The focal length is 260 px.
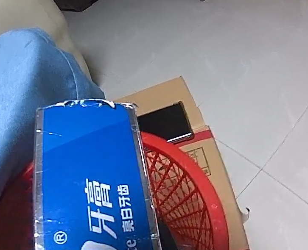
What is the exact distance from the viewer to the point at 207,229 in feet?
0.58

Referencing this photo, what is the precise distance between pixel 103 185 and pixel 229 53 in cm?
125.0

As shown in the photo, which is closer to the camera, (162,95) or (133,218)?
(133,218)

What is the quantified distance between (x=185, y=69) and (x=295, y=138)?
2.013 ft

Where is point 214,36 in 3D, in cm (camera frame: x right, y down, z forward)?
(33.9, -47.9, 134.3)

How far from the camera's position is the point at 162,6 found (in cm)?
182.3

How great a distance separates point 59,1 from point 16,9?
2.09 meters

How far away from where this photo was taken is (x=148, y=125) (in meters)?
0.42

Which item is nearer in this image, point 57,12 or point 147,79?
point 57,12

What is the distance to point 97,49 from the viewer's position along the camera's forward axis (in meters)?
1.71

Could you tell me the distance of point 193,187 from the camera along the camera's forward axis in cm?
20.4

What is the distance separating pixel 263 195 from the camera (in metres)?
0.72

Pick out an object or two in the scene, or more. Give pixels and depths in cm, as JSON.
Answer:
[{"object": "blue toothpaste box", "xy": [94, 208], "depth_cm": 8.1}, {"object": "basket", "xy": [200, 200], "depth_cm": 19.0}]

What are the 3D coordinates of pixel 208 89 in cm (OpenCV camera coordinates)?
(23.4, -15.2, 109.1)

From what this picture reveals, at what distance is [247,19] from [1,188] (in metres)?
1.53

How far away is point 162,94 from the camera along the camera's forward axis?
18.34 inches

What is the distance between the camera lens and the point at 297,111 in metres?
0.87
